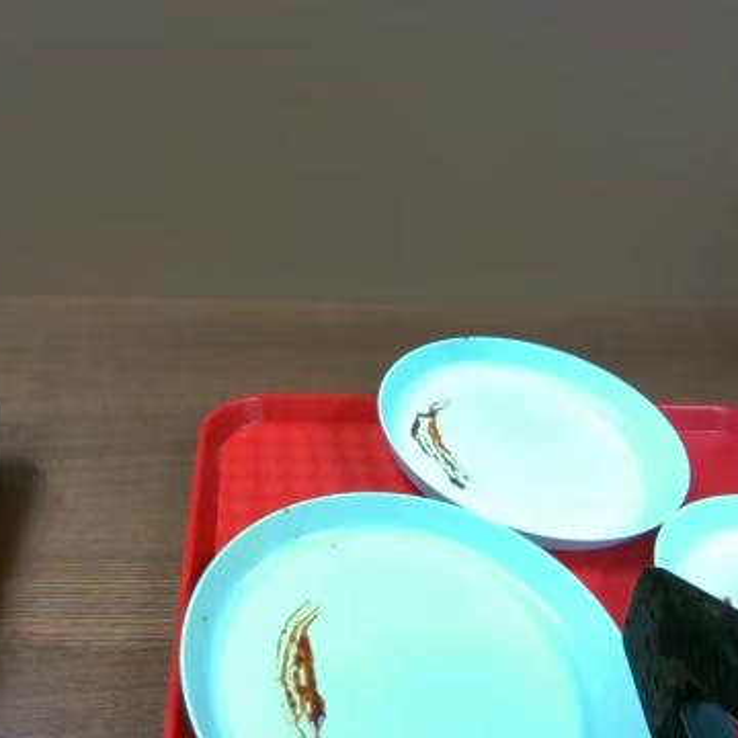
How much space is there between your fingertips and the tray near (x=292, y=447)?
0.321 m, roughly.
